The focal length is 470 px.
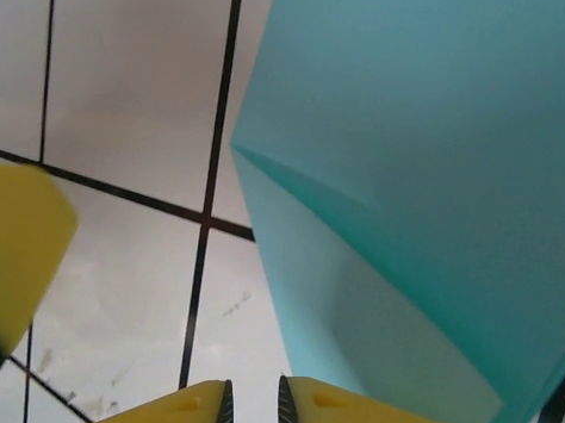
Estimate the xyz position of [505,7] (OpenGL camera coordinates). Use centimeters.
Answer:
(4.5, 4.1, -10.0)

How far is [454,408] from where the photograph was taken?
0.356ft

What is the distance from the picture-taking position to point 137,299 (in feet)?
0.550

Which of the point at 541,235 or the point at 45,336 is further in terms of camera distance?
the point at 45,336

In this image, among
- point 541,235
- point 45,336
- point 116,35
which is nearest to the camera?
point 541,235

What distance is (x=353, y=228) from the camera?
0.121 m

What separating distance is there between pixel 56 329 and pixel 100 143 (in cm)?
8.8

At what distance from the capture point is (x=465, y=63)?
0.344ft

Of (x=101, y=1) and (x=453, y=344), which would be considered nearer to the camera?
(x=453, y=344)

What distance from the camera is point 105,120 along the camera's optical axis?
174 millimetres

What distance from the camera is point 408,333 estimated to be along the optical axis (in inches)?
4.48

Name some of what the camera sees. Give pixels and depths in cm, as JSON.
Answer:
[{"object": "folded paper", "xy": [438, 166], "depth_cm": 10.9}]

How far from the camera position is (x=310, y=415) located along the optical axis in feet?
0.238

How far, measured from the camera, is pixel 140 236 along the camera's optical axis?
0.544ft

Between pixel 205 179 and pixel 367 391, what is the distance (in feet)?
0.254

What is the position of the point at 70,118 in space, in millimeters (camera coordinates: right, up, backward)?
(-86, 38, -186)

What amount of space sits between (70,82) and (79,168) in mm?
35

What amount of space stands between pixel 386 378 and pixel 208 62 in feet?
0.339
